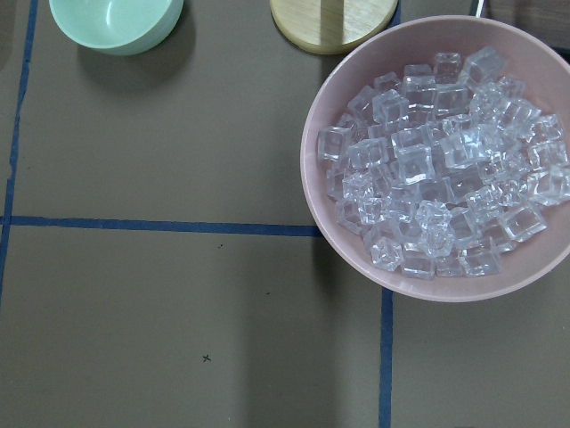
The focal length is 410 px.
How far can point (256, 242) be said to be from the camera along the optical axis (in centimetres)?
39.8

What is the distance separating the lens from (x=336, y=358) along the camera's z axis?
0.374 metres

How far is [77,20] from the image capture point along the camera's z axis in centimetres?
41.3

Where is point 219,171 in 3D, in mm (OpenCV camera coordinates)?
(-67, -41, 412)

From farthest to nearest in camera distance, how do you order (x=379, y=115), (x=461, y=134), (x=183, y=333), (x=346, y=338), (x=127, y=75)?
(x=127, y=75) > (x=183, y=333) > (x=346, y=338) > (x=379, y=115) > (x=461, y=134)

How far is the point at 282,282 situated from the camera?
38.9 cm

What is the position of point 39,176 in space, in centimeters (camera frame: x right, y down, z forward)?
(-26.7, -4.0, 44.5)

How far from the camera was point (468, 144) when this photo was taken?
1.014 ft

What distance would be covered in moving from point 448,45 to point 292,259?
8.74 inches

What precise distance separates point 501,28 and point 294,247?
9.49 inches

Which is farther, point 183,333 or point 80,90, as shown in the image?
point 80,90

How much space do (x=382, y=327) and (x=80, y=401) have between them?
305 mm

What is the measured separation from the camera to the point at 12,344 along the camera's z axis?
42.8 centimetres

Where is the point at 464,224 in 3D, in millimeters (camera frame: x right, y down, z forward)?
(135, 9, 311)

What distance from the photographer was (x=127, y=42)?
385 millimetres

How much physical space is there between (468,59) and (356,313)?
23.0 centimetres

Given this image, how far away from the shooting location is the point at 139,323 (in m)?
0.408

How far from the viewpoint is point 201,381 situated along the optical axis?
1.284 feet

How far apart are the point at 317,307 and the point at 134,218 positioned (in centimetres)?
20.5

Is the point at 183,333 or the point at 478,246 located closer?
the point at 478,246

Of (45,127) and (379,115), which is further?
(45,127)

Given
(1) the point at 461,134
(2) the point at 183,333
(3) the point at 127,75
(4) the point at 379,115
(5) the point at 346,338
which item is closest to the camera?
(1) the point at 461,134

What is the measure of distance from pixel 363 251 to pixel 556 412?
8.39 inches
